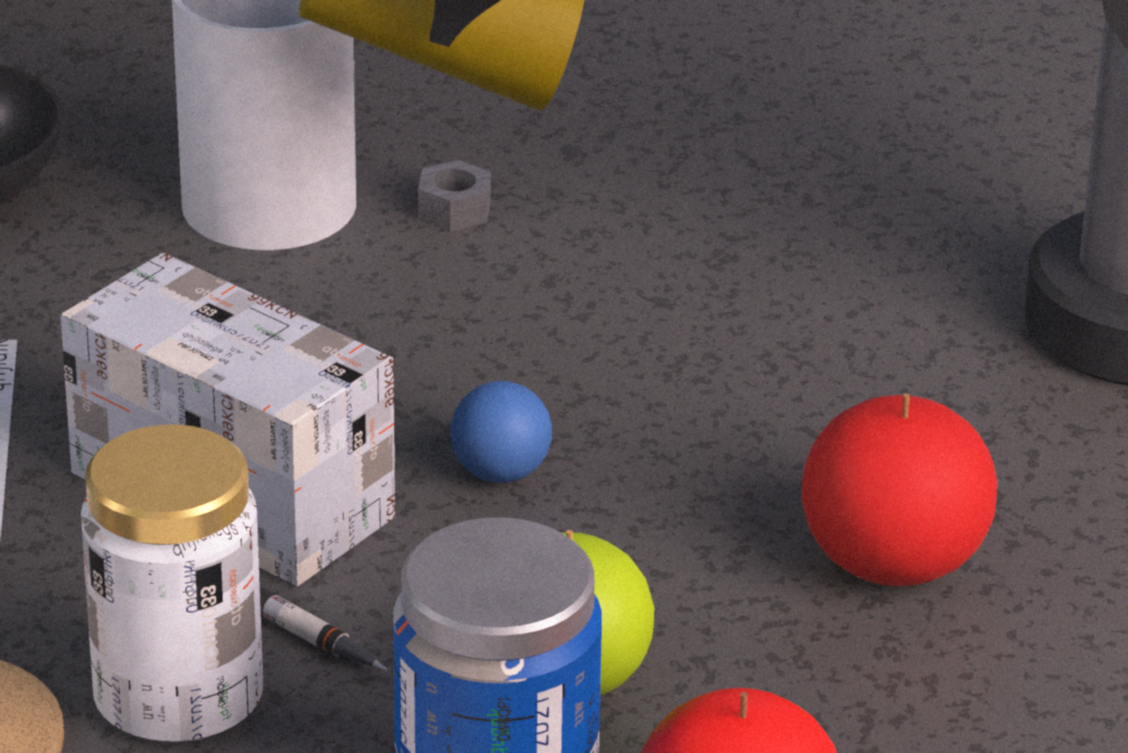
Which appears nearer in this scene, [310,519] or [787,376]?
[310,519]

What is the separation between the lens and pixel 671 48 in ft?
6.392

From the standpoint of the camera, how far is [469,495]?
5.342ft

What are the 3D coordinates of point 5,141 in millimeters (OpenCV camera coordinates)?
(-265, -112, 1842)

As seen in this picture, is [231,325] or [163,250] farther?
[163,250]

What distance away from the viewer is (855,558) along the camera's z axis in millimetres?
1551

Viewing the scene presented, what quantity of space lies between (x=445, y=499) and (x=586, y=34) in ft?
1.332

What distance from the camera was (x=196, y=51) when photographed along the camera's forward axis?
5.707 feet

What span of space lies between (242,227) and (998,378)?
1.159 feet

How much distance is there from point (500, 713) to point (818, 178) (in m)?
0.524

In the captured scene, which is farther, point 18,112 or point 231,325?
point 18,112

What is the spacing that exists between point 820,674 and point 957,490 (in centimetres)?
9.1

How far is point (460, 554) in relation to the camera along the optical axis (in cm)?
141.0

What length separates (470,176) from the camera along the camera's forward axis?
181.4cm

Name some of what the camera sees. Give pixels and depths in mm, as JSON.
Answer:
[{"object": "jar", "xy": [497, 642], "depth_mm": 1376}, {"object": "box", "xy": [244, 393], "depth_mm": 1545}]

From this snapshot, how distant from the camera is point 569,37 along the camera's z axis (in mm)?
1633

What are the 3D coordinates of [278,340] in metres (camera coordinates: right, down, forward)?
(-0.116, -0.015, 1.576)

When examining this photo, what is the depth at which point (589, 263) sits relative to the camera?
1780 millimetres
